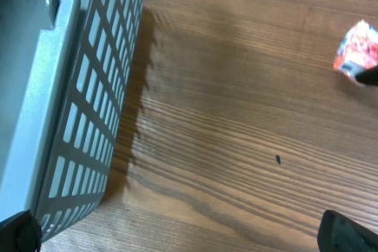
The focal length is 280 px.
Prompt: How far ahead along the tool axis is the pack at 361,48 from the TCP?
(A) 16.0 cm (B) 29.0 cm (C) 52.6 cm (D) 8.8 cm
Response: (B) 29.0 cm

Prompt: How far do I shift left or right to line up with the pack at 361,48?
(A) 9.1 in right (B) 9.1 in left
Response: (A) 9.1 in right

